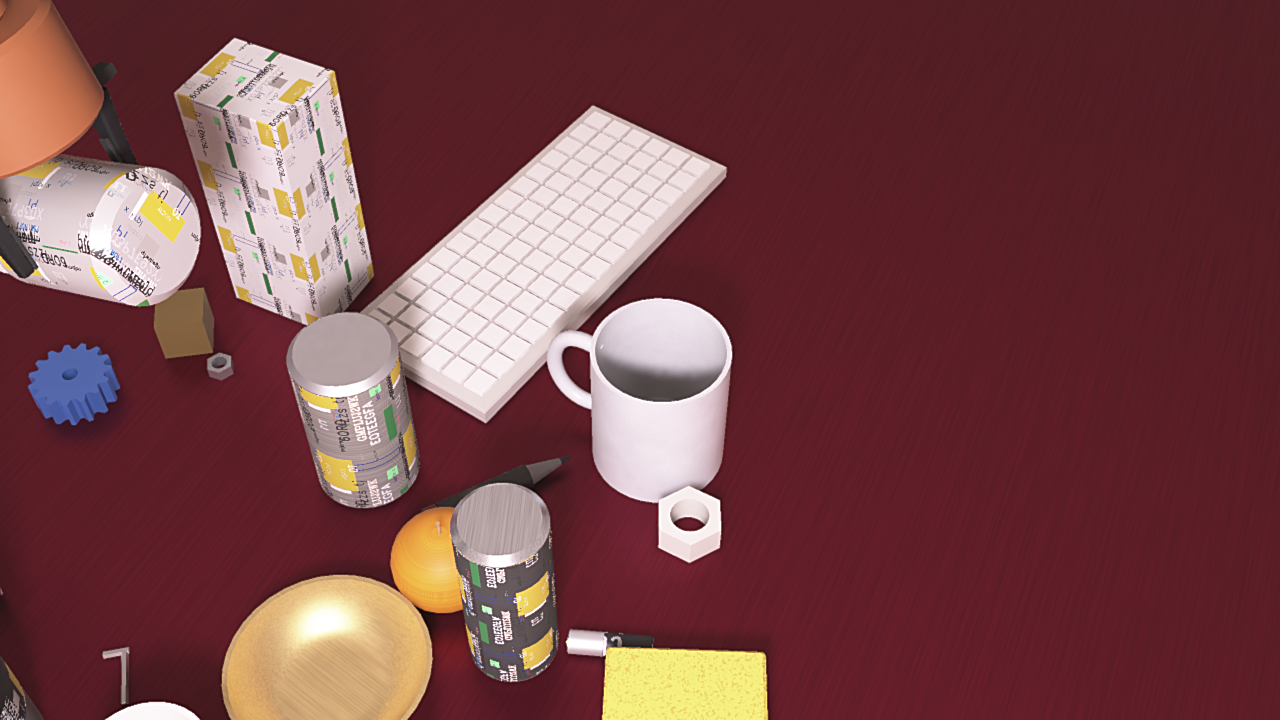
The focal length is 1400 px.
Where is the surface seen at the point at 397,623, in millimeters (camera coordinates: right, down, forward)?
(-143, 156, 826)

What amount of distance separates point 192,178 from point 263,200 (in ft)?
0.71

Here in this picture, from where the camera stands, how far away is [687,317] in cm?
88.8

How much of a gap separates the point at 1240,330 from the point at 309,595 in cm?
67.3

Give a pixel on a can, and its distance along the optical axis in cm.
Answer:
(355, 408), 81.9 cm

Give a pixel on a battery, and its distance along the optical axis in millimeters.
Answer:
(603, 641), 824 millimeters

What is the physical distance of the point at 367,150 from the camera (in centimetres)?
112.3

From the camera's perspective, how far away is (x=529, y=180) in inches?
42.40

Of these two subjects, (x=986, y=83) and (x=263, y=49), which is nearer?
(x=263, y=49)

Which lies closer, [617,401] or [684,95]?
[617,401]

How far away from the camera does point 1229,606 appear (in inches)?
33.83

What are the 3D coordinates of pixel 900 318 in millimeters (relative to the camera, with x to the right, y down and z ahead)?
(189, -30, 1011)

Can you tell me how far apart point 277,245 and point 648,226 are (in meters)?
0.27

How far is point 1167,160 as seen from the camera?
44.29 inches

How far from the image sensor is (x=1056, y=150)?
3.712 feet

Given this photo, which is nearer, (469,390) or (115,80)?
(469,390)

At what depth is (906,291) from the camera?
102.8 centimetres

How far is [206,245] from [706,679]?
1.717 ft

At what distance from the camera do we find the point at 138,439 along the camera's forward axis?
0.93 meters
